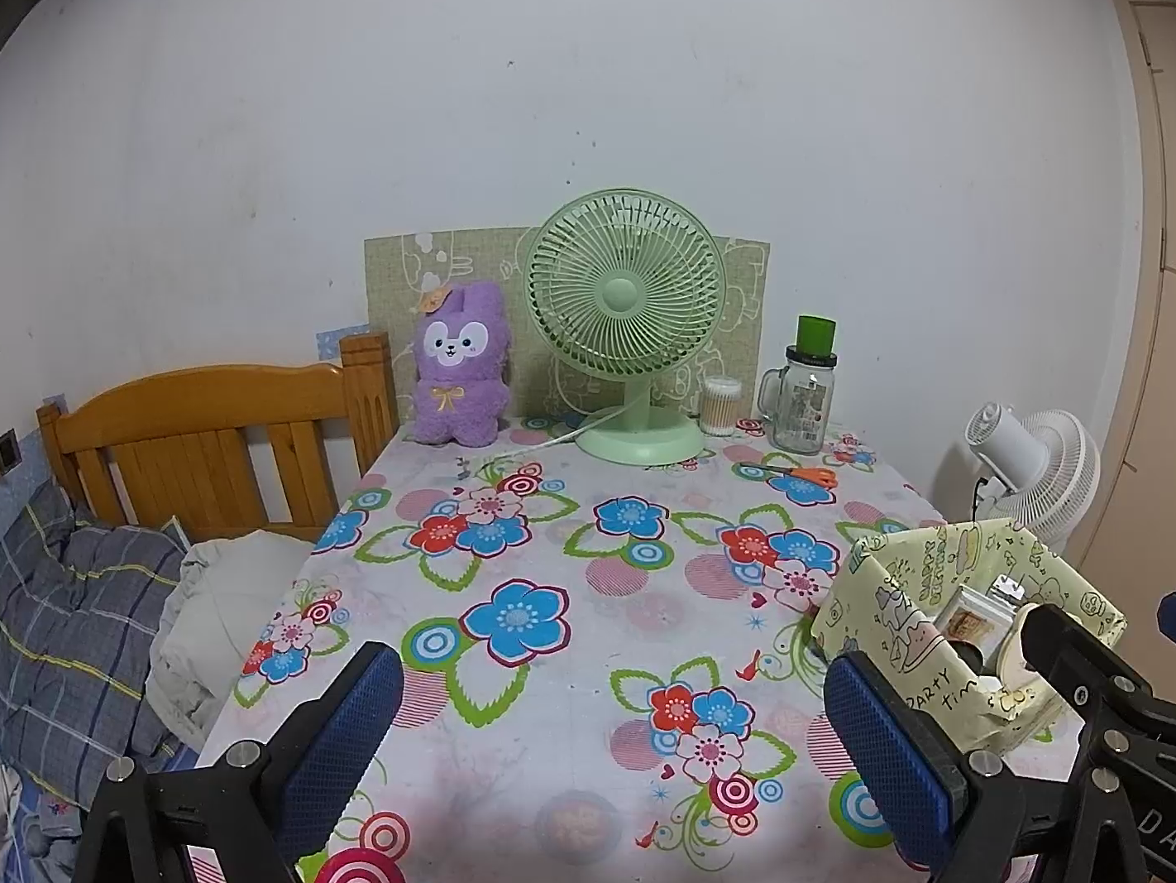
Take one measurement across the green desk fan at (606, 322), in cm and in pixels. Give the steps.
Real size: about 19.6 cm
Edge pixels: (530, 312), (708, 337)
Size in pixels = sqrt((708 - 530)^2 + (337 - 312)^2) = 180 px
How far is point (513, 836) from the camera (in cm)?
22.5
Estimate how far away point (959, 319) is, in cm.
72.0
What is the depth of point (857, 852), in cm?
20.6
